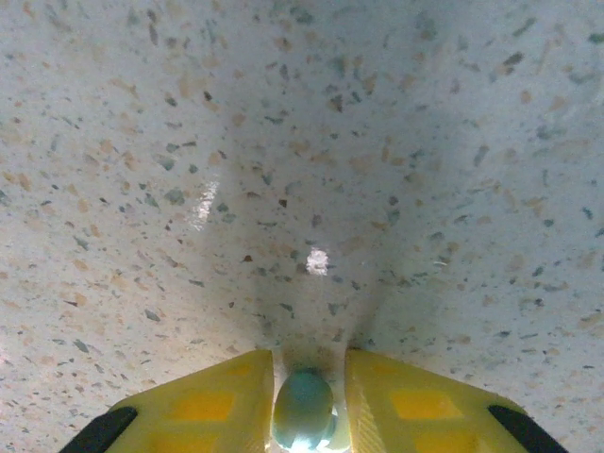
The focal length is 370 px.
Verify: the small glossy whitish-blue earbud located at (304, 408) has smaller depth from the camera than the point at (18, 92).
Nope.
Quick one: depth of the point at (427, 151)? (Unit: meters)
I'd estimate 0.06 m.
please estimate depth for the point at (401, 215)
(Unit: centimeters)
Around 7 cm.
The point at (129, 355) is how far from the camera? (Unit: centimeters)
Estimated at 10 cm.
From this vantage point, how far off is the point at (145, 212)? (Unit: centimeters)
7 cm from the camera.
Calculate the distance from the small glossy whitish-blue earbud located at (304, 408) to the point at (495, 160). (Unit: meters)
Estimated: 0.07 m.
